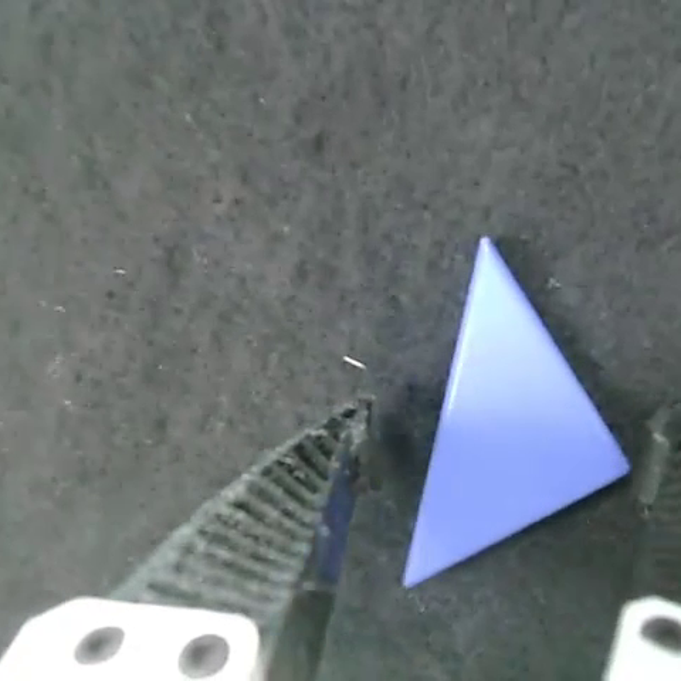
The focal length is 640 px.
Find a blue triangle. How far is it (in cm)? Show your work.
Location: (524, 446)
Edges: (441, 411), (621, 452)
Size in pixels = sqrt((621 - 441)**2 + (452 - 411)**2) = 185 px
True size ~ 3.5 cm
Depth = focal length * true size / size in pixels = 640 * 3.5 / 185 = 12.1 cm
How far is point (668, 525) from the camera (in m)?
0.092
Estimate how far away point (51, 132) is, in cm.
14.4
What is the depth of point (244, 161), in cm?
13.6
